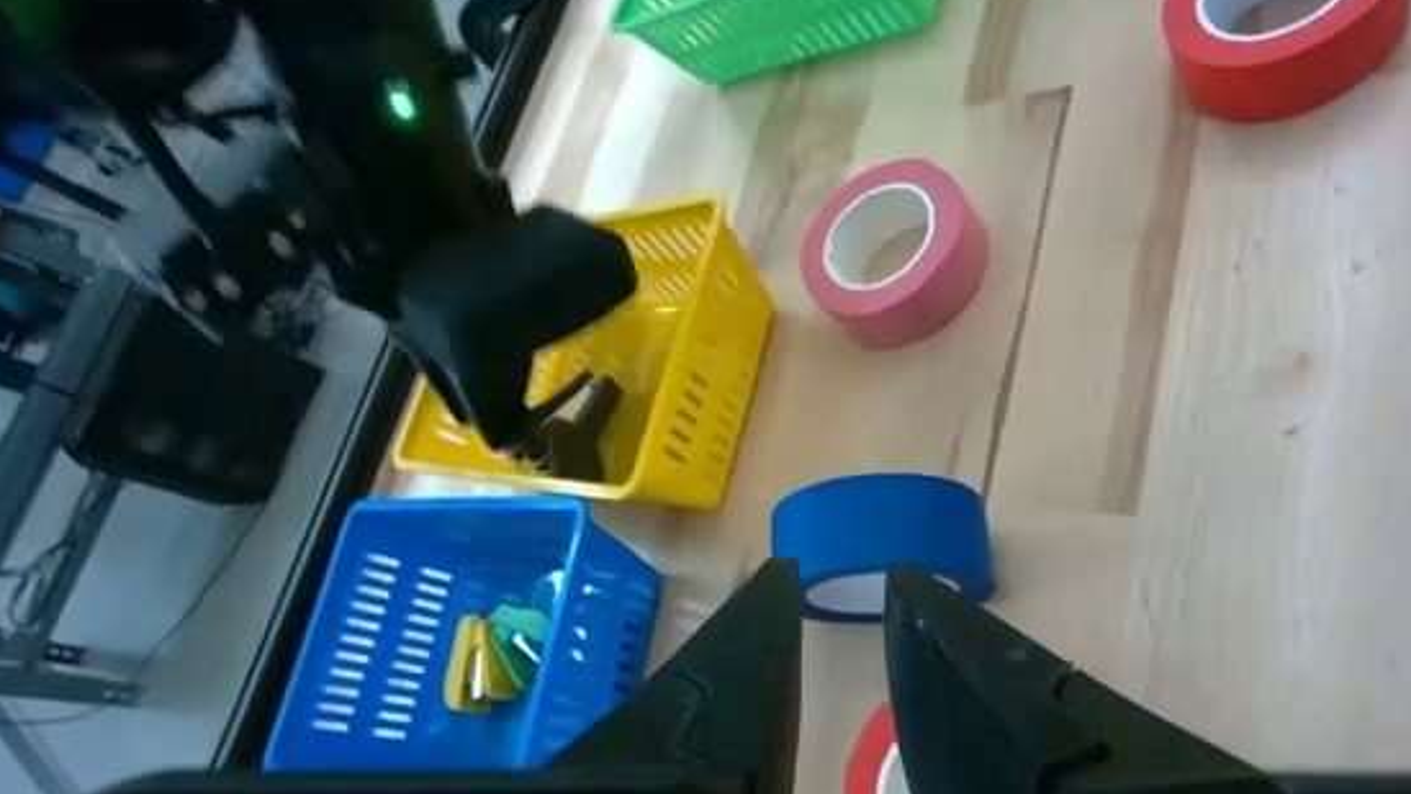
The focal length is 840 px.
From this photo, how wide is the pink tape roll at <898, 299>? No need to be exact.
about 6 centimeters
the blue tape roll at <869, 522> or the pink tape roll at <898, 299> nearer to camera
the blue tape roll
